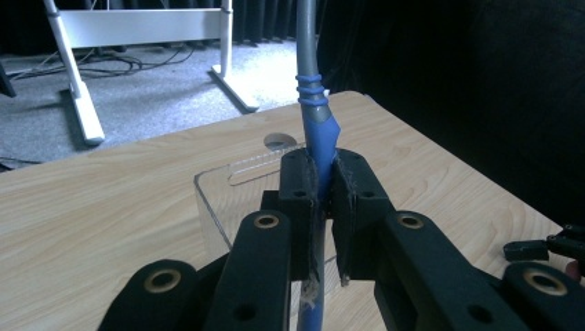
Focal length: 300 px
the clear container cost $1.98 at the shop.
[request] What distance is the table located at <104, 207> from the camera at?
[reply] 12.2 inches
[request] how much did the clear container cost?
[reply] it cost $1.98.
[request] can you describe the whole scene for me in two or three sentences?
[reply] a black gripper is holding a long, thin blue and grey item upright over a light wood table, with a clear plastic container just behind it. in the background there's a grey carpet with white furniture legs and some cables, and dark fabric to the right.
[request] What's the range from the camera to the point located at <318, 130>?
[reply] 3.8 inches
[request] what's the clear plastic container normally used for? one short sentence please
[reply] it's normally used for holding or storing small things.
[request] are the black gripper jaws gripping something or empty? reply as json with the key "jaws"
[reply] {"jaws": "gripping something"}
